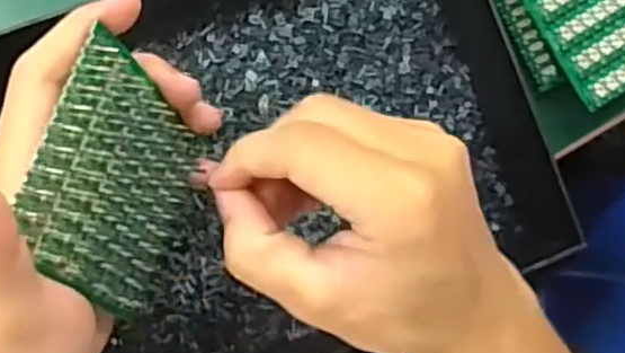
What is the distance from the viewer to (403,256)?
23.2cm

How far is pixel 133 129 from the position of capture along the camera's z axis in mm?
277

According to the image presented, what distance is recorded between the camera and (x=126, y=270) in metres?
0.288

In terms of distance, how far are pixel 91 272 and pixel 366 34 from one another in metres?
0.192

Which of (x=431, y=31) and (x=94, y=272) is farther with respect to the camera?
(x=431, y=31)

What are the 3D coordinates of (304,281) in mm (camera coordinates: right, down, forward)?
(-3, 35, 249)

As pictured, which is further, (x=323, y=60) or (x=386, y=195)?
(x=323, y=60)

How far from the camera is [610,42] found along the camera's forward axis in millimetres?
407

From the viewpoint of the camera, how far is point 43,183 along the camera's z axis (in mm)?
237

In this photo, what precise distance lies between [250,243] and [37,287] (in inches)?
2.67

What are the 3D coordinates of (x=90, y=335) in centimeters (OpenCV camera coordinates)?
(-8.0, 5.7, 27.4)

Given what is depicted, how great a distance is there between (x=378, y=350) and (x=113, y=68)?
13.4 cm

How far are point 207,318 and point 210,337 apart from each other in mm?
10

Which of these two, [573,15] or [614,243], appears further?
[614,243]

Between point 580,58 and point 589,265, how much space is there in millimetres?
334

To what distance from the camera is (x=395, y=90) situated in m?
0.386

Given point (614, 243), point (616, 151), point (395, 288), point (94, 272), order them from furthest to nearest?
point (616, 151), point (614, 243), point (94, 272), point (395, 288)

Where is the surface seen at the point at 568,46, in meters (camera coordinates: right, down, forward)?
(0.139, -0.071, 0.405)

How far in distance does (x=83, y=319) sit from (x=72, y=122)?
0.228 ft

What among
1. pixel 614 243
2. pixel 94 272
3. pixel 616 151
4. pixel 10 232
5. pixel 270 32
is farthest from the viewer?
pixel 616 151

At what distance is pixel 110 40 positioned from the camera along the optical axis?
0.842 ft

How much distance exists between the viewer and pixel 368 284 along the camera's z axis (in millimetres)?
241

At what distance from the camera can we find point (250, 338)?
37.6cm
